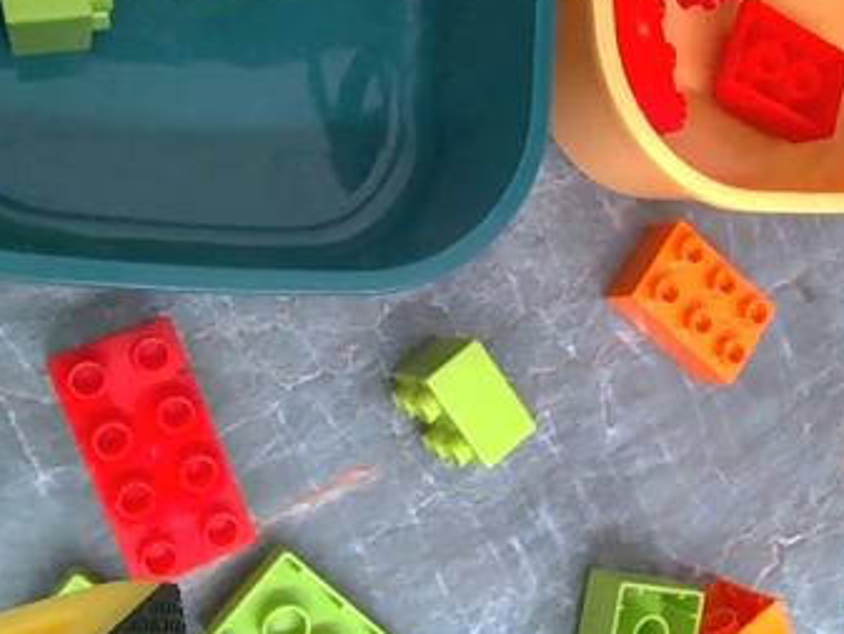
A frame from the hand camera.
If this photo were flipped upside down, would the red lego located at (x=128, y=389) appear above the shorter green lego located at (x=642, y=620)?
No
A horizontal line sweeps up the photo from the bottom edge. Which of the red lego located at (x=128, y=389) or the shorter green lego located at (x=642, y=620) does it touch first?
The shorter green lego
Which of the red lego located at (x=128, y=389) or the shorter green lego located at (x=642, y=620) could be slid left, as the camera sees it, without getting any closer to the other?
The red lego
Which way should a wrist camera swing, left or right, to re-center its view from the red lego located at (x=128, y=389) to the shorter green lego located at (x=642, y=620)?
Right
